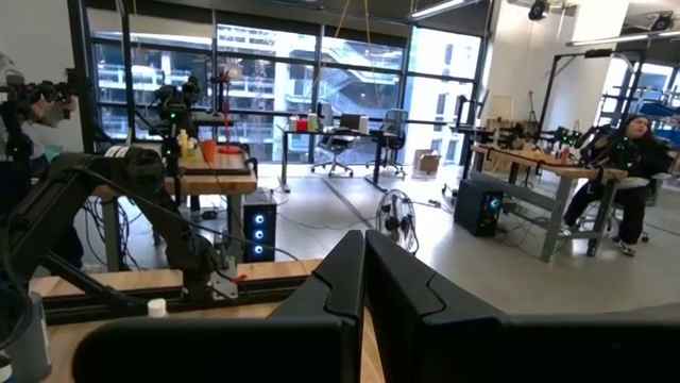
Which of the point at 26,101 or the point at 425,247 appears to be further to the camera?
the point at 425,247

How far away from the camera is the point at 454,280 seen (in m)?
2.62

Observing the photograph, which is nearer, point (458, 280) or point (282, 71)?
point (458, 280)

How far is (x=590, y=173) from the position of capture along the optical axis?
288.9cm

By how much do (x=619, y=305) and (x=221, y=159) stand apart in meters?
2.93

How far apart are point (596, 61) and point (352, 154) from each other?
326.9 cm

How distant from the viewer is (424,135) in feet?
18.13

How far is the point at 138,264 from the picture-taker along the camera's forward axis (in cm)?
221.2

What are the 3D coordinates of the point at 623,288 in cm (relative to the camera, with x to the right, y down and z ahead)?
(223.2, 78.7, 267.2)

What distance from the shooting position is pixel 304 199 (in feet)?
13.42

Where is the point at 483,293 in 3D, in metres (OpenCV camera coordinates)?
(1.055, 0.757, 2.485)

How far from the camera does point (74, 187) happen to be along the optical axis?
1.308ft

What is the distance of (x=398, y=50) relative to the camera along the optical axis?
5.14 meters

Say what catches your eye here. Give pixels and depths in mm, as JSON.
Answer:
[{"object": "seated person", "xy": [626, 160], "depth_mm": 3118}]

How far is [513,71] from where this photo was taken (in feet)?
17.18

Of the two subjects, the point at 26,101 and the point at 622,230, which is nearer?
the point at 26,101

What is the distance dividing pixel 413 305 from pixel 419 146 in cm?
567.6

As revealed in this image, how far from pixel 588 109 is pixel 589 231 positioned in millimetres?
1626
